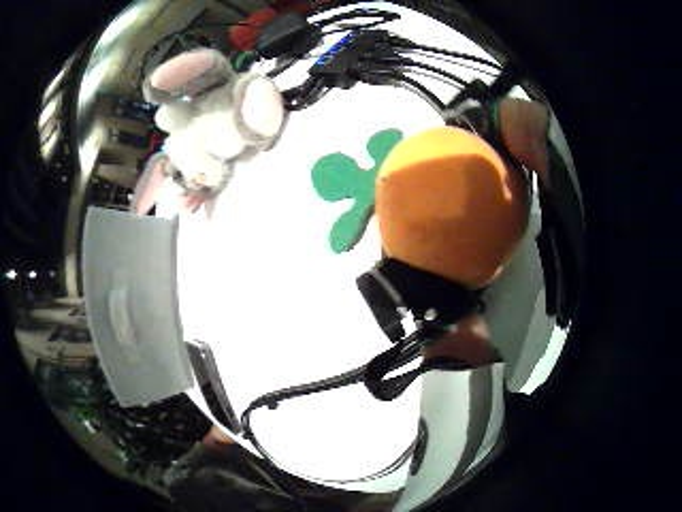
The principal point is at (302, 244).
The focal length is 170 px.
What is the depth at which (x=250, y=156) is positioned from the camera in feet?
0.496

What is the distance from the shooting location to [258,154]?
0.475 ft
